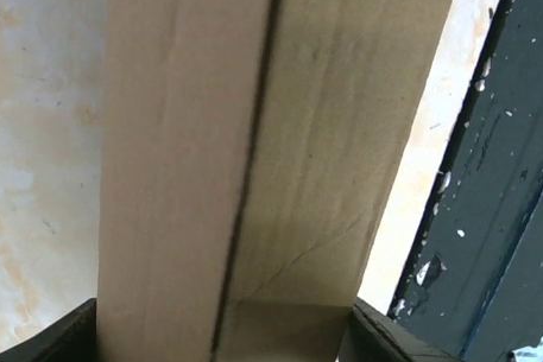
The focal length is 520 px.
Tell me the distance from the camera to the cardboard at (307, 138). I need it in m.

0.10

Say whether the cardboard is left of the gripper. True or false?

false

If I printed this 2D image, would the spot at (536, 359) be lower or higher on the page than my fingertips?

lower

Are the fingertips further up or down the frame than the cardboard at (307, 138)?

down

